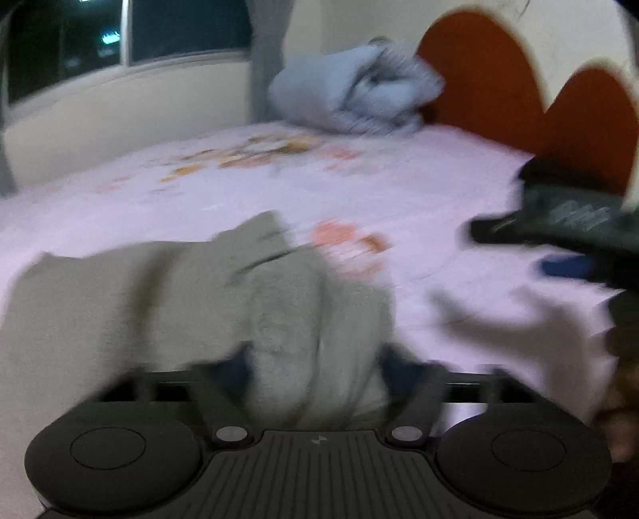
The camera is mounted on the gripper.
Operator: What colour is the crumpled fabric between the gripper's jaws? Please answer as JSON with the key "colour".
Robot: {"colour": "grey"}
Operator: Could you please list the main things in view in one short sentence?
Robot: A bed with a patterned sheet, a headboard, a bundled cloth, a crumpled fabric held by a gripper, a window and a curtain are in view.
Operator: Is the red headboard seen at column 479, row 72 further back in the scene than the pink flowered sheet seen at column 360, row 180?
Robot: Yes.
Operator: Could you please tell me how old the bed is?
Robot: Sorry, the photo can't show that.
